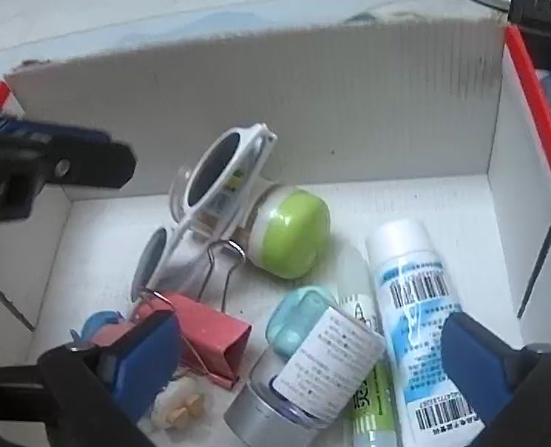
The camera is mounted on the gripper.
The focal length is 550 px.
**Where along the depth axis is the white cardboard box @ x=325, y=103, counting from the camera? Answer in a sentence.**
That's 0.288m.

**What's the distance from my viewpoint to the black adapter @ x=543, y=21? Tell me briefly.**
0.347m, roughly.

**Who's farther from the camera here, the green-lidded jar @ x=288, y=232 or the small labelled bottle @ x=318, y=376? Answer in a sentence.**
The green-lidded jar is further.

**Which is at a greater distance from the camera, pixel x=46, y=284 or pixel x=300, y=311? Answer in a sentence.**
That would be pixel x=46, y=284.

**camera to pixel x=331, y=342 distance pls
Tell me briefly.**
Maybe 0.214m.

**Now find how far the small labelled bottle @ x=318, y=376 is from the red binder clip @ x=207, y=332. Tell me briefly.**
Looks like 0.063m.

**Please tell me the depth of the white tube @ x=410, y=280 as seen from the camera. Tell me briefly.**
Depth: 0.250m.

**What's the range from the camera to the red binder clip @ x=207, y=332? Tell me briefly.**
0.252m.

